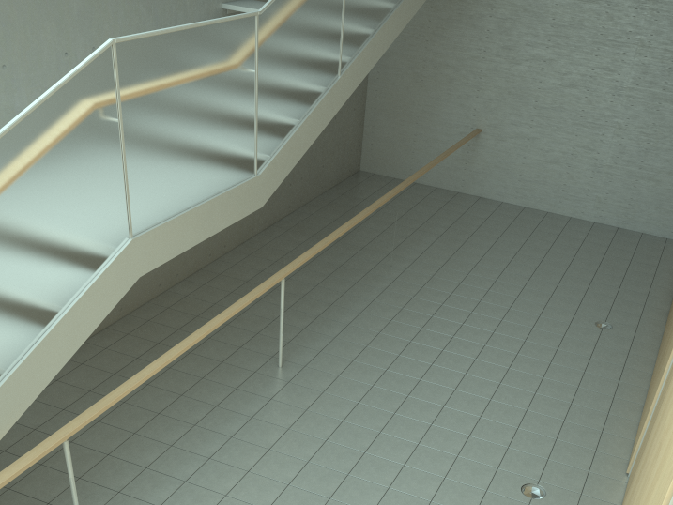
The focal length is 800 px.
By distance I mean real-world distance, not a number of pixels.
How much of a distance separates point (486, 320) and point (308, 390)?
2.40 metres

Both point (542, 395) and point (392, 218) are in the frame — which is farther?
point (392, 218)

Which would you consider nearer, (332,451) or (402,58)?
(332,451)

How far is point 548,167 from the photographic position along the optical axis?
453 inches

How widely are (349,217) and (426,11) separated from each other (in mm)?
2830

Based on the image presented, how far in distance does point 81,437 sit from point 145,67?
8.49 feet

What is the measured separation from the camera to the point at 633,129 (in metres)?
10.9

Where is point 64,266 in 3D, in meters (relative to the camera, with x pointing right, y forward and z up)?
(-1.44, 4.46, -0.08)

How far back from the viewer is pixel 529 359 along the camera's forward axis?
7.55 m

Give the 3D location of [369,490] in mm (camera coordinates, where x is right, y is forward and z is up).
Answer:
(228, 5483, -1625)

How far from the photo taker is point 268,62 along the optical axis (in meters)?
6.20

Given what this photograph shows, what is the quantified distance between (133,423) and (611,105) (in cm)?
764

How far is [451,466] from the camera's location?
5837 millimetres

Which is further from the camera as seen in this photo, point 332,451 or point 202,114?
point 332,451

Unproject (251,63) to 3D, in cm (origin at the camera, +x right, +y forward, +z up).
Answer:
(-56, 597, 117)

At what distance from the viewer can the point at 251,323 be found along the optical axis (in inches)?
307

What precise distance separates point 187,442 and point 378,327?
2653mm

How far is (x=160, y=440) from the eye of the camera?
5873 mm

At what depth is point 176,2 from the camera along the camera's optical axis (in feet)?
25.7

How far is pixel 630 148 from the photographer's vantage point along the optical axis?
11018 millimetres

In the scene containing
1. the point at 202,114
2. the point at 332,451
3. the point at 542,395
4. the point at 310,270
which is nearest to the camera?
the point at 202,114

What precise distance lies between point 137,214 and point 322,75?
2552 mm

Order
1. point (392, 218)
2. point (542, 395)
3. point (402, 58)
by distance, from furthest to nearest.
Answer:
point (402, 58) → point (392, 218) → point (542, 395)
